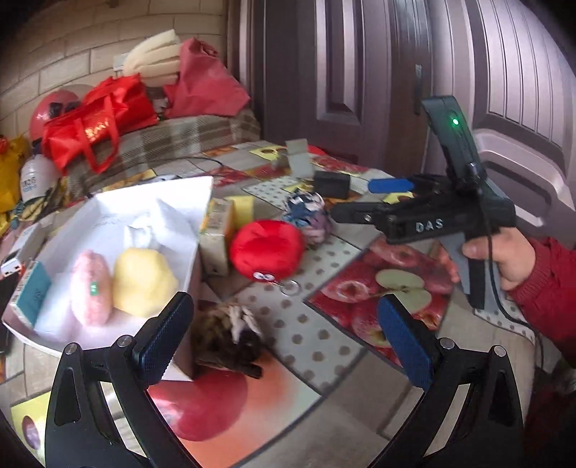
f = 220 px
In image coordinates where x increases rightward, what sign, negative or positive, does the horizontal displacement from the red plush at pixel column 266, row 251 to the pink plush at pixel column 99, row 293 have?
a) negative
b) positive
a)
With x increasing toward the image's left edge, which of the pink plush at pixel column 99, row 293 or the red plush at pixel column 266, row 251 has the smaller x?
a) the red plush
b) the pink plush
a)
